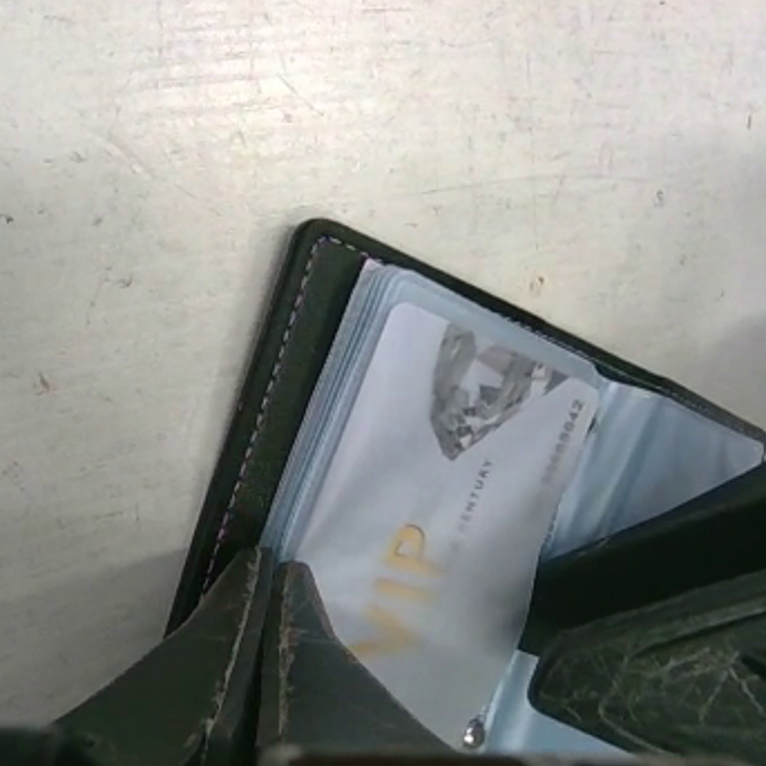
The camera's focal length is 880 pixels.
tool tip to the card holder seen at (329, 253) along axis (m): 0.041
